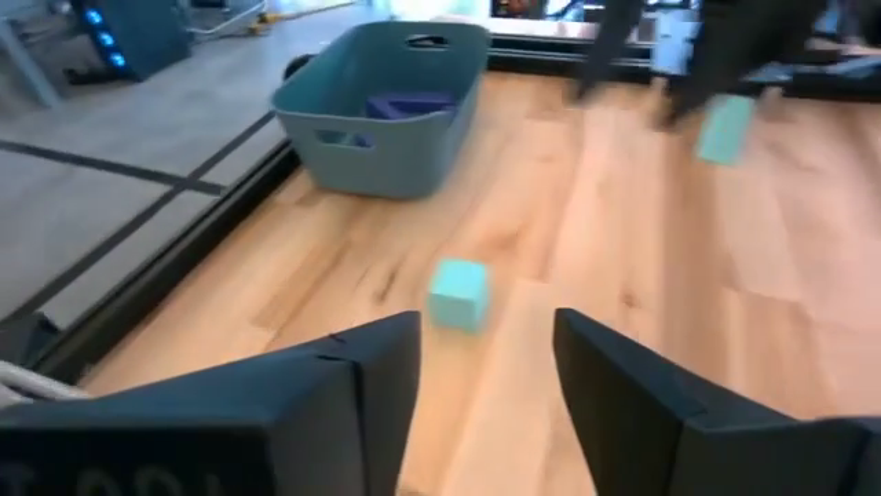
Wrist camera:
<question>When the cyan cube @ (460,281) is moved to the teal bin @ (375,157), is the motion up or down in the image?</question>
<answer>Up</answer>
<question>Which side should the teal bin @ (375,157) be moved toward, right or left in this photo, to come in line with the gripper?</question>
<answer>Right</answer>
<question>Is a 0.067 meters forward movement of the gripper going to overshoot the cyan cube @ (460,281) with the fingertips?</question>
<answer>No</answer>
